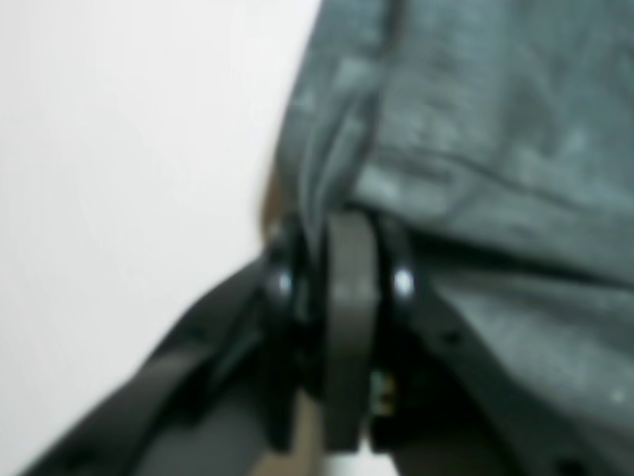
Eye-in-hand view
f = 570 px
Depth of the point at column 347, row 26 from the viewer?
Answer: Around 136mm
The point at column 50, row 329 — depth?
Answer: Around 137mm
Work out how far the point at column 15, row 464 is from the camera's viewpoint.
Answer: Around 133mm
